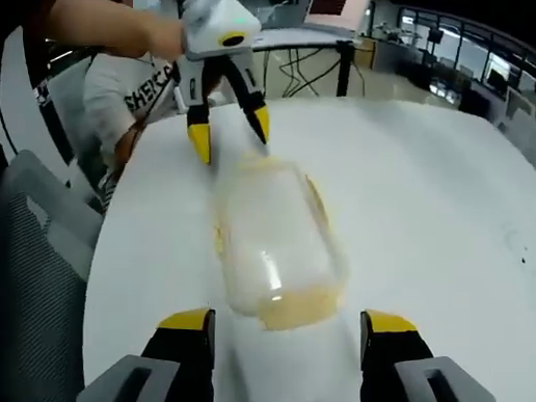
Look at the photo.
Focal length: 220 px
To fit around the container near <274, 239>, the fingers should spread 11.8 centimetres.
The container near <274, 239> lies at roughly 21.7 centimetres from the camera.
